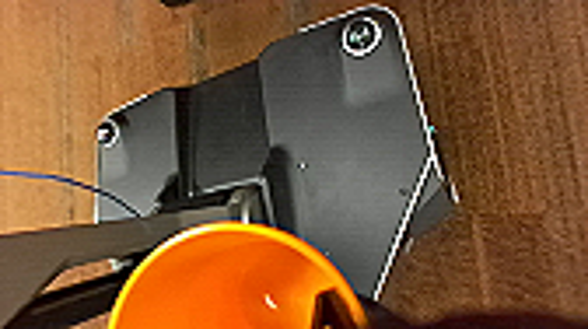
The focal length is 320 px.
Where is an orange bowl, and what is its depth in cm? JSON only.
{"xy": [229, 285], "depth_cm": 16.5}
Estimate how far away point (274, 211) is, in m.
0.445
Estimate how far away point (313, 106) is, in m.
0.471
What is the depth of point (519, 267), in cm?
60.6
